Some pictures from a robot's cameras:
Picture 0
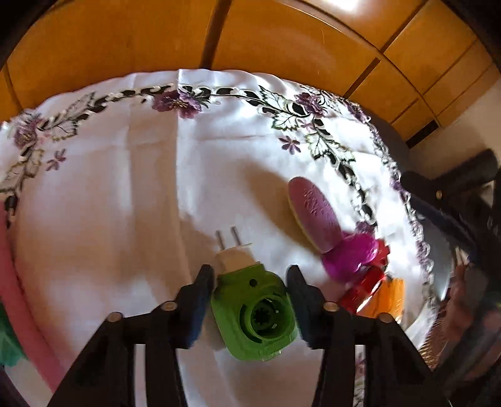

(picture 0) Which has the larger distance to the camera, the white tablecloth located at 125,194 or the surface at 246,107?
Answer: surface at 246,107
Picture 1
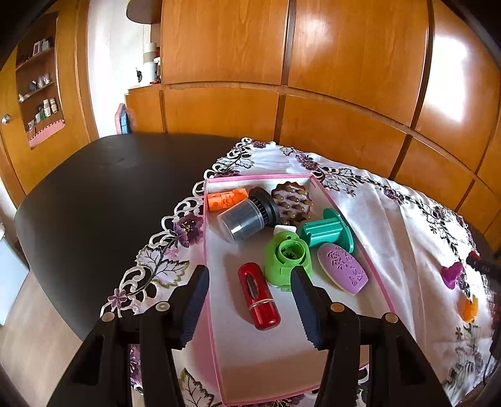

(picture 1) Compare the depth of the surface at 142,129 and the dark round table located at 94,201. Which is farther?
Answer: surface at 142,129
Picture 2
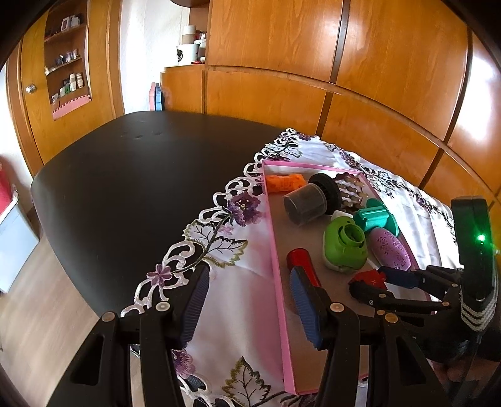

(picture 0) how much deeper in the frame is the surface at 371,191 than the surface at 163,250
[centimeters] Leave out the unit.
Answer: 11.4
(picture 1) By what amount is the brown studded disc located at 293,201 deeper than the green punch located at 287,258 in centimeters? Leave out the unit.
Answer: 6.2
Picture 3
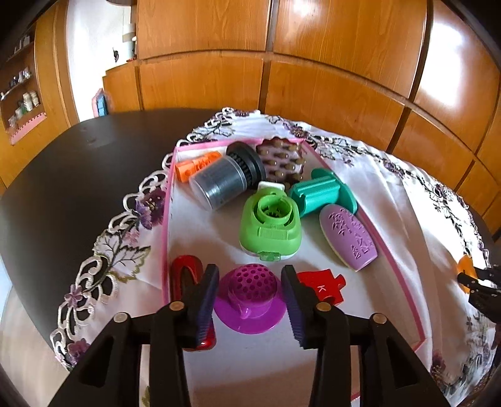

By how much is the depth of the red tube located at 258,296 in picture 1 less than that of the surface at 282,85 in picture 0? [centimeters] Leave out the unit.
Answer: 8.5
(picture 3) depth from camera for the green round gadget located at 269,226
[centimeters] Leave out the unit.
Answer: 14.5
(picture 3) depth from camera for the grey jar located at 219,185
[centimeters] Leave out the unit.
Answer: 17.0
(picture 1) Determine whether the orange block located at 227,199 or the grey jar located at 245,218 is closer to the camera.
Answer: grey jar
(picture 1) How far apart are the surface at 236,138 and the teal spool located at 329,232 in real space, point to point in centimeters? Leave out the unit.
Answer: 39.3
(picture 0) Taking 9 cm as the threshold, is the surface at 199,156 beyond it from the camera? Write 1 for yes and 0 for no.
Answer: 1
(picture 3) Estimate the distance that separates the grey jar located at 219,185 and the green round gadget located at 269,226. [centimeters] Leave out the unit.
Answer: 6.1
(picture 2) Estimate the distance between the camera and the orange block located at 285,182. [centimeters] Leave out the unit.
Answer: 26.6
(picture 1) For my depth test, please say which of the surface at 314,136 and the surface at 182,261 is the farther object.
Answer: surface at 314,136
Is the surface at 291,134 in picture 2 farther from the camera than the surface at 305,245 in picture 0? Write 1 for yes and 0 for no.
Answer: 1
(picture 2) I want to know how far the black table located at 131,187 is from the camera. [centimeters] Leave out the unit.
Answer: 27.2
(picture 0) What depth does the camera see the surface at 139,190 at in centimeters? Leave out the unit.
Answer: 13.4
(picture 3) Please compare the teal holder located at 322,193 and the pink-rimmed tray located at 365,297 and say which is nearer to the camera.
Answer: pink-rimmed tray
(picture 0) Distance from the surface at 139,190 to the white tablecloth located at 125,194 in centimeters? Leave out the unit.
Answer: 1.3
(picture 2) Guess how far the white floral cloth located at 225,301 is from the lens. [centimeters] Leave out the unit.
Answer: 16.7
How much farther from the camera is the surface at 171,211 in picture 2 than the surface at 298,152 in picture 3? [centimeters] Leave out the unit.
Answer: 4.2
